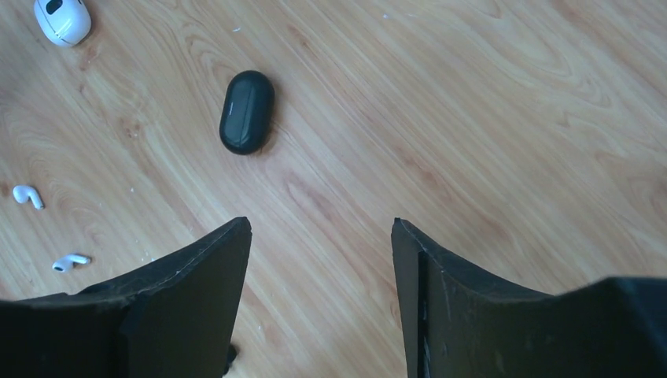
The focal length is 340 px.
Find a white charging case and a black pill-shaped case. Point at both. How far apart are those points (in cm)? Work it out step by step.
White charging case: pixel (63, 16), depth ≈ 30.5 cm
Black pill-shaped case: pixel (251, 94), depth ≈ 25.9 cm
Difference in the image plane ≈ 20.1 cm
Depth difference = 30.5 − 25.9 = 4.6 cm
Distance = √(difference in the image plane² + depth difference²) = √(20.1² + 4.6²) = 20.6 cm
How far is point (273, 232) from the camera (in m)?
0.279
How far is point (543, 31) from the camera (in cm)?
23.0
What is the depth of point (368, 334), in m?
0.260
